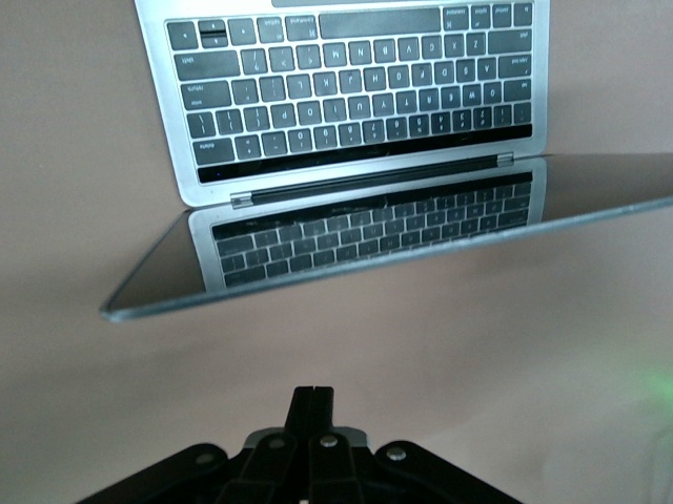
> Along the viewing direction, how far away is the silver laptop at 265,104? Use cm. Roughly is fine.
Somewhere near 29 cm.
